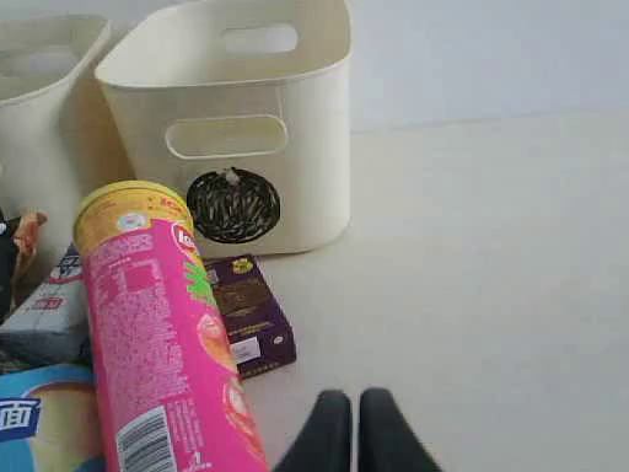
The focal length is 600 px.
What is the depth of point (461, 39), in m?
0.614
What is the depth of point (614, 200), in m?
0.515
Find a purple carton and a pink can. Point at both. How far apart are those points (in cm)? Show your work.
Purple carton: at (256, 322), depth ≈ 37.1 cm
Pink can: at (179, 430), depth ≈ 24.7 cm
Offset in the image plane ≈ 3.4 cm
Depth offset = 37.1 - 24.7 = 12.4 cm
Straight-line distance = sqrt(offset in the image plane^2 + depth offset^2) = sqrt(3.4^2 + 12.4^2) = 12.9 cm
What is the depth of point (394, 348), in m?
0.386
